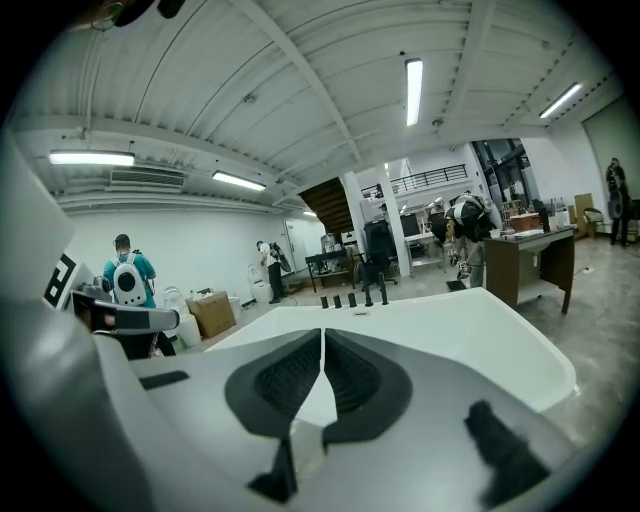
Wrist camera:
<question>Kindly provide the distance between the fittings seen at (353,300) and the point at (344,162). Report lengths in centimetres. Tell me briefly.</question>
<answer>342 centimeters or so.</answer>
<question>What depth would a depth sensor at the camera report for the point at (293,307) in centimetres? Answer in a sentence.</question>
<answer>I'd say 121 centimeters.</answer>
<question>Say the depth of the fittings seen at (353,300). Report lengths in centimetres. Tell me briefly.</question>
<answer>Roughly 94 centimeters from the viewpoint.</answer>
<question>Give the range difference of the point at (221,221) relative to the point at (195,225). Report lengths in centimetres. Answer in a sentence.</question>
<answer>The point at (221,221) is 60 centimeters farther back.</answer>
